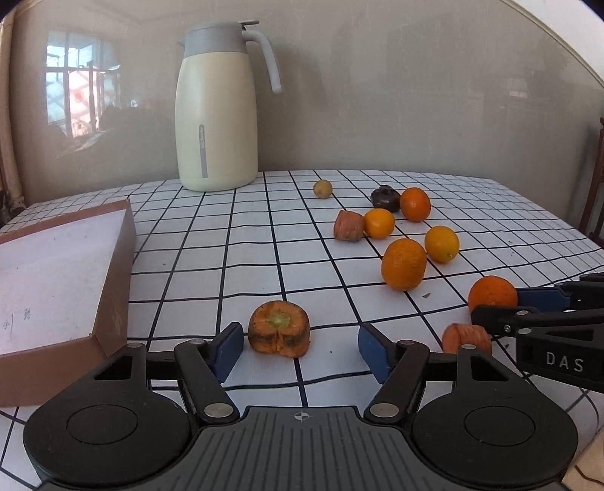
Input: How much more distant than the cream thermos jug @ (217, 110) is the surface at (488, 52)? Use inches.
Output: 3.6 in
Input: How much more distant than the surface at (172, 433) is the carrot stump @ (279, 329)? Use inches.
Output: 4.1 in
Input: How much more distant than the surface at (185, 30) is the surface at (105, 159)? Use inches.
Output: 3.9 in
